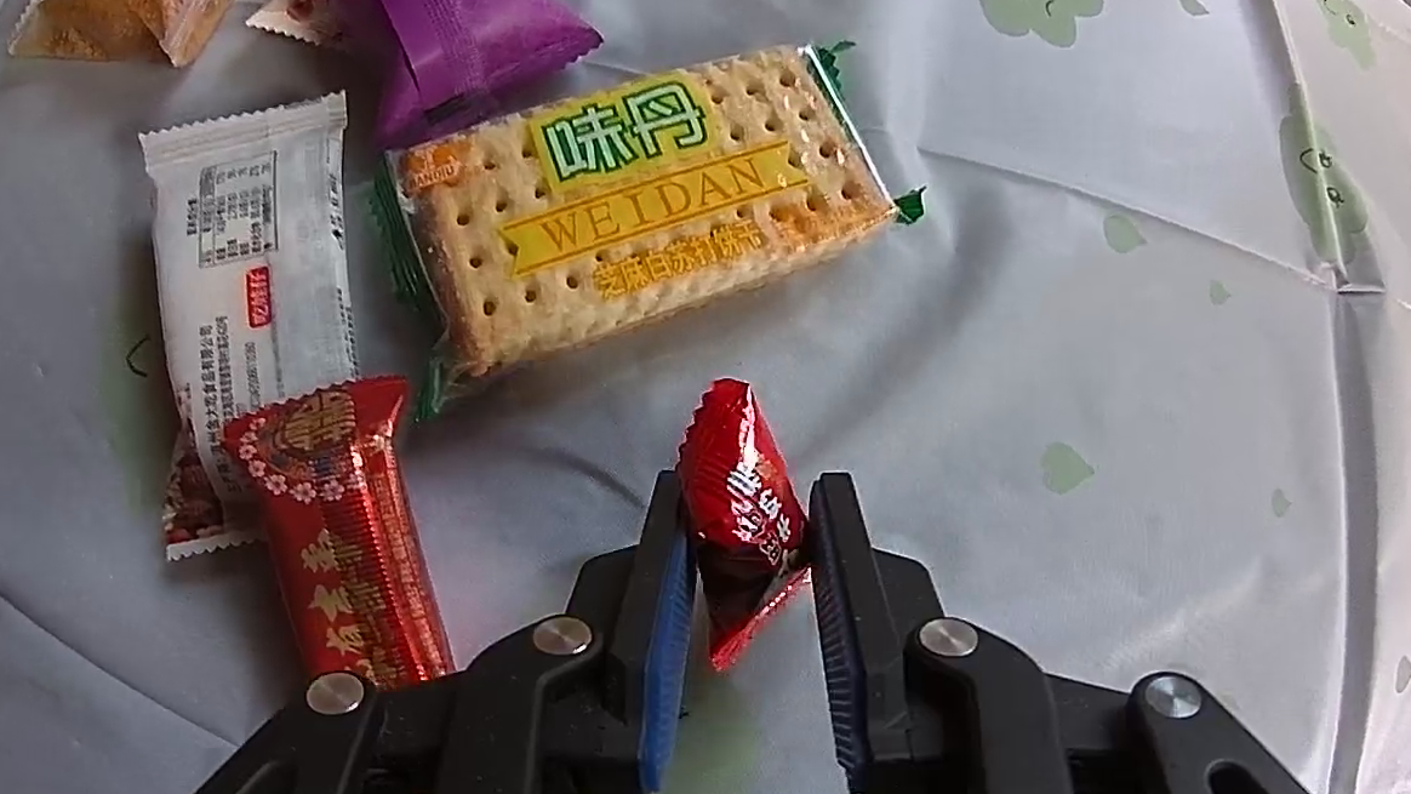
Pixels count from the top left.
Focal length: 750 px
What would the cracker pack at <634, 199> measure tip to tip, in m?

Maybe 0.097 m.

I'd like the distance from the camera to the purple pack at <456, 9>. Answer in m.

Maybe 0.141 m.

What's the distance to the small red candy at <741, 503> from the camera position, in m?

That's 0.107 m.

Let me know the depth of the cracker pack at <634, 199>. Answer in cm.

It's roughly 13.7 cm from the lens.

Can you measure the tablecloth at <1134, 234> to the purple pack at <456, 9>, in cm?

My estimate is 17.2 cm.

